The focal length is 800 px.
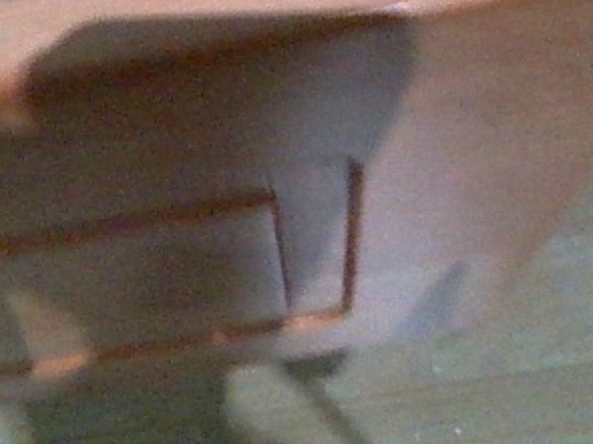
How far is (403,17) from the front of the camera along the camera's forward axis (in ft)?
0.268

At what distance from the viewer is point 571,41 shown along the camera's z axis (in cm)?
9.1

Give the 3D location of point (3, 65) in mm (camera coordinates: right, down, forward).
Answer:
(-31, -17, 81)

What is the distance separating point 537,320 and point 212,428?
20.6 cm

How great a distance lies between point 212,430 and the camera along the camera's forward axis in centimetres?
48.7

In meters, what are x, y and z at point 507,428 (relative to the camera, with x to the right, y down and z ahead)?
(0.119, 0.117, 0.485)

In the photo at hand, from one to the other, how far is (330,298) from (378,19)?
0.090 metres

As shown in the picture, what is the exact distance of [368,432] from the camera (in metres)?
0.485

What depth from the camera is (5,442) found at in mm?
486

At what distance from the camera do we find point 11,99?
0.083m

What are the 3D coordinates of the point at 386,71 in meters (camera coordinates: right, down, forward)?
(0.010, -0.017, 0.089)

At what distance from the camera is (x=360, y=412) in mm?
490

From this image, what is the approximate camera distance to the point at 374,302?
170 mm

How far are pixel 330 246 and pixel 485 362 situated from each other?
1.263 feet

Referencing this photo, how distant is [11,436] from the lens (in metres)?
0.487
